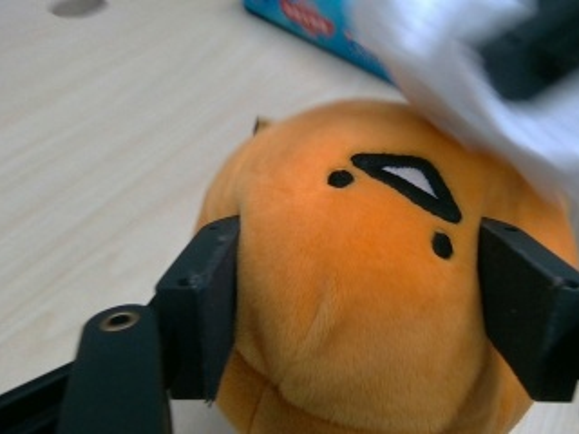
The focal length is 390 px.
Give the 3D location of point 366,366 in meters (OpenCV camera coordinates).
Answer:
(0.015, 0.030, 0.077)

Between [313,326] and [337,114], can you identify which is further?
[337,114]

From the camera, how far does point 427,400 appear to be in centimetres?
7.6

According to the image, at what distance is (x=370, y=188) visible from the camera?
0.297 ft

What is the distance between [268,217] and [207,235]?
0.01 metres

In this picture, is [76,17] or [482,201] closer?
[482,201]

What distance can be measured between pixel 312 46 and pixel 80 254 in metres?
0.24

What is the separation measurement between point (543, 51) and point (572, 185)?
1.33 inches

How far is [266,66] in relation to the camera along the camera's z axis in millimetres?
317

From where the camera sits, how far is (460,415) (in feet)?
0.26

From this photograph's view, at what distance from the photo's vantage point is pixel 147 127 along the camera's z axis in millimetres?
273

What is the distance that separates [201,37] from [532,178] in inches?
12.63

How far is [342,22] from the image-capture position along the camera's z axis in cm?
29.0

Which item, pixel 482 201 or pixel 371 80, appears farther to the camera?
pixel 371 80

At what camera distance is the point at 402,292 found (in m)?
0.08

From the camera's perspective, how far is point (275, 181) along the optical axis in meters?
0.10

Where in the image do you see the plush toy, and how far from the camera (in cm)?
(328, 181), 9.3 cm

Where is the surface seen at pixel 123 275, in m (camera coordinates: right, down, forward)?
(-0.081, 0.029, 0.201)
